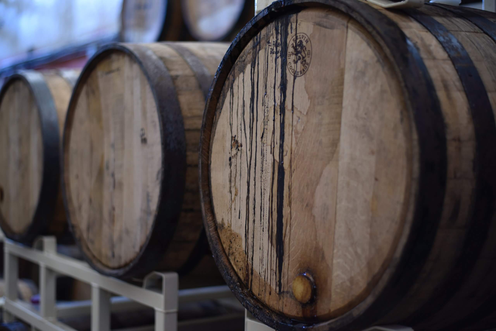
The rack leg seen at (10, 281) measures 0.04 m across.
Comparing the rack leg seen at (10, 281) with the blurred barrel in background seen at (138, 157), the object at greater depth is the rack leg.
